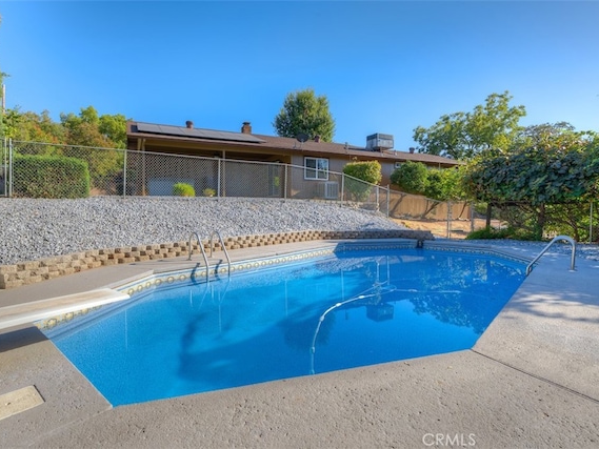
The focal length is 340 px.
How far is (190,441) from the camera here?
1677mm

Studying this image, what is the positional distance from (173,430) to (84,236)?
6.32 m

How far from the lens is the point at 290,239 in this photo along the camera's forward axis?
9849 mm

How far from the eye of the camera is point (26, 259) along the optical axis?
216 inches

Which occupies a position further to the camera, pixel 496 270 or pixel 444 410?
pixel 496 270

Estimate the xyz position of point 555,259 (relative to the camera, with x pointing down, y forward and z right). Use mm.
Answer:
(743, 7325, 5513)

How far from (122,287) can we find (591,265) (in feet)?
27.5

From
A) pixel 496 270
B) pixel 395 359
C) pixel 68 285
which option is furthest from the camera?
pixel 496 270

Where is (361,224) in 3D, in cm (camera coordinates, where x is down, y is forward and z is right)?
(-1, 1235, 227)

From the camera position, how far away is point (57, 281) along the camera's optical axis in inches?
189

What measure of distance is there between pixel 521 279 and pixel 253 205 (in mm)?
7989

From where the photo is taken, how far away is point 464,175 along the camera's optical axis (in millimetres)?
12215

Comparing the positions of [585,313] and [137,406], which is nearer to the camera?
[137,406]

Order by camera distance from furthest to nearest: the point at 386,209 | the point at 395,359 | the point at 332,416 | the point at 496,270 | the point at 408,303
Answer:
the point at 386,209, the point at 496,270, the point at 408,303, the point at 395,359, the point at 332,416

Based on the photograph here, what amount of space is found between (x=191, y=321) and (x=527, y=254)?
26.1 ft

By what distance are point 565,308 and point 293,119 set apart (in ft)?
93.1

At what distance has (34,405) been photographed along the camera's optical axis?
1999 mm

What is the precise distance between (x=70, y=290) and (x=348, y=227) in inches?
352

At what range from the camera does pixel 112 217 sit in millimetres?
8090

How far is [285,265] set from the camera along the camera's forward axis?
8.16 m

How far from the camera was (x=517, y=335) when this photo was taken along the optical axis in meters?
3.08

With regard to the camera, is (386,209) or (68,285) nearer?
(68,285)

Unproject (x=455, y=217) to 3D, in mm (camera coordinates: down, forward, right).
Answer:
(-443, 19649, 9036)
